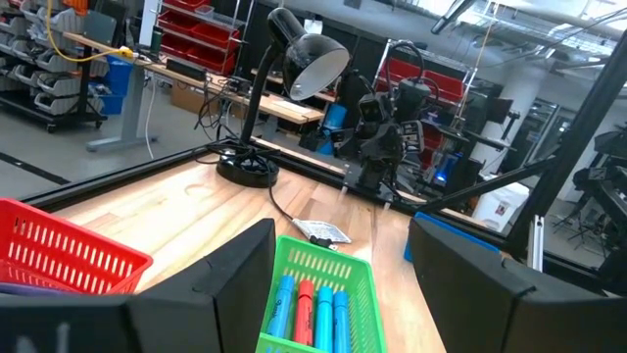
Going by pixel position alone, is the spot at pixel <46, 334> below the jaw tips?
yes
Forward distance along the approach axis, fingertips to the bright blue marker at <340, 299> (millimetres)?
around 193 mm
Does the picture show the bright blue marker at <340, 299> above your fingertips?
no
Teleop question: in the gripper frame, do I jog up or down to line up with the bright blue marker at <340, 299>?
down
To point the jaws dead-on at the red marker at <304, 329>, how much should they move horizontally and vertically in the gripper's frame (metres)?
left 0.022 m and down 0.181 m
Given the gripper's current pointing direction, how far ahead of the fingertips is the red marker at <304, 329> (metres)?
around 0.136 m
